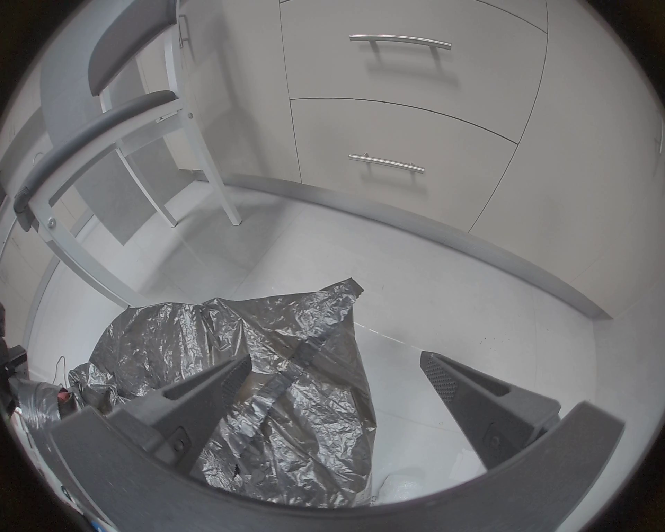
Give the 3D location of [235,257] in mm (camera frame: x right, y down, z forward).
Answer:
(-282, -27, 482)

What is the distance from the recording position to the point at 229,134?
42.8 cm

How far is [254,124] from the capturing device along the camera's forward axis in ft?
1.23

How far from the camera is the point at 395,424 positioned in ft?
0.82

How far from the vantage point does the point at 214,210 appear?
62.4 centimetres

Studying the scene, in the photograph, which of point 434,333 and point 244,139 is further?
point 244,139

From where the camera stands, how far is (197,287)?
42.5 cm

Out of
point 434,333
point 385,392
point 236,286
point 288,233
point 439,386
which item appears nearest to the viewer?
point 439,386

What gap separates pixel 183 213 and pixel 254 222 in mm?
416

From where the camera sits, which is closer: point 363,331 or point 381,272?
point 363,331

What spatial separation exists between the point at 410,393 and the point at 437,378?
290mm

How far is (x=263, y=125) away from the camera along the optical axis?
0.37m

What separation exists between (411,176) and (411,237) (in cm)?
21.1

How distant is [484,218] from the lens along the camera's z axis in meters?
0.31

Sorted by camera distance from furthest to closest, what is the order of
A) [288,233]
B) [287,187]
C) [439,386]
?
[287,187] → [288,233] → [439,386]

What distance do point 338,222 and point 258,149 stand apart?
32.7 centimetres

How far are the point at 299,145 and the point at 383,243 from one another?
34.0 cm

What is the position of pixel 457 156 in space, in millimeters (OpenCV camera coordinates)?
(228, -202, 254)

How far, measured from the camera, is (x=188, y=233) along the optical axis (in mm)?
556

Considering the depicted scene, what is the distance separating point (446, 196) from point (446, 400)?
38.3cm

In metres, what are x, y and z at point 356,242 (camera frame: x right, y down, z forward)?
(0.069, -0.067, 0.496)

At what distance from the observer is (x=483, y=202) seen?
28.7 cm

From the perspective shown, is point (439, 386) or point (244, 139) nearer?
point (439, 386)
